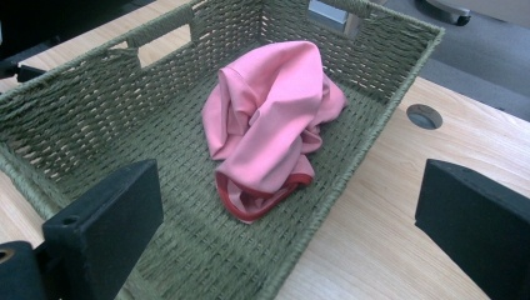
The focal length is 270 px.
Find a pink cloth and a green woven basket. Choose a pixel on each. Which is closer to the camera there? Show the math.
Pink cloth: at (275, 96), depth ≈ 26.5 cm
Green woven basket: at (105, 114), depth ≈ 30.0 cm
Compare the depths: 26.5 < 30.0
Answer: pink cloth
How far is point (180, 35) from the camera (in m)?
0.479
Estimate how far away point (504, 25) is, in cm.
169.2
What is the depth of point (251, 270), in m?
0.253
